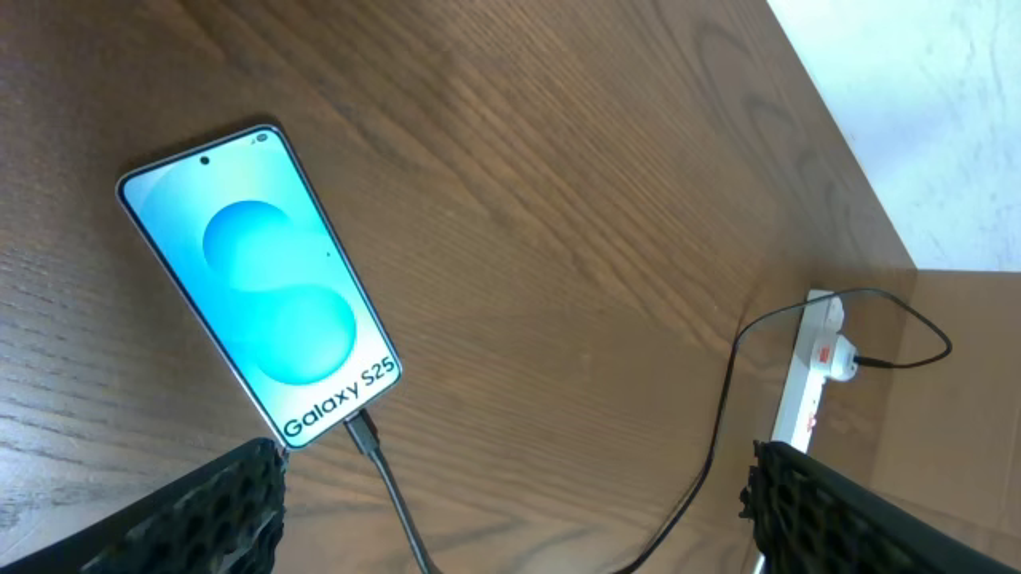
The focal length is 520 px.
how wide would u say the phone is
Report lengths in inches. Number only.
Answer: 2.7
How long is the phone in actual size in inches? Number only.
Answer: 5.7
